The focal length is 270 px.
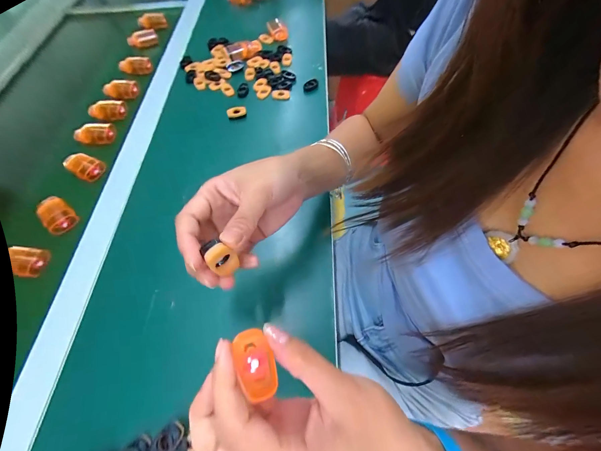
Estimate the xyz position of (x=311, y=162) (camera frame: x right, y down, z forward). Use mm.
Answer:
(11, -64, 272)

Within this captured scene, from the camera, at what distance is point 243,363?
0.140 meters

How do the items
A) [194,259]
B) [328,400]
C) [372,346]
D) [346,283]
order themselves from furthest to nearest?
[346,283]
[372,346]
[194,259]
[328,400]

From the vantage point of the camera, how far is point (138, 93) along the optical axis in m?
0.505

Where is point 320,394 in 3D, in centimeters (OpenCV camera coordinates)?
(1.1, 9.4, 14.7)

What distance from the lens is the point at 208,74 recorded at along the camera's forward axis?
0.507 m

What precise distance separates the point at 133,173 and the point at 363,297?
418mm

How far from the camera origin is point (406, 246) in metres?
0.226

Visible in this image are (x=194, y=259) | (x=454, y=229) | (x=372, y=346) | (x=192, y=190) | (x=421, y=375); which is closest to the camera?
(x=194, y=259)

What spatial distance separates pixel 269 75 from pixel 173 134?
218 millimetres

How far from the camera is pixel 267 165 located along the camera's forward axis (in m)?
0.230

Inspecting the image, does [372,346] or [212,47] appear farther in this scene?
[212,47]

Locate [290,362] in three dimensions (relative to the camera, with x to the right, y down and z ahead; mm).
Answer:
(-6, 80, 156)

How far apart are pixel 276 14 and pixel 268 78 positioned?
35.4 centimetres

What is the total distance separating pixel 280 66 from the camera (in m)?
0.535

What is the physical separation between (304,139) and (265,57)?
0.583 feet

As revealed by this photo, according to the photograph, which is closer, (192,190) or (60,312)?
(60,312)

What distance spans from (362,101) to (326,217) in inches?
33.05

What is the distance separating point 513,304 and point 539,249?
1.49 inches

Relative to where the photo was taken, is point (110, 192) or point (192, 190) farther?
point (192, 190)

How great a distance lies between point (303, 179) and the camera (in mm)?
245

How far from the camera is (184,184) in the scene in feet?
1.602

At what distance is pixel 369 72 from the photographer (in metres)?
0.997
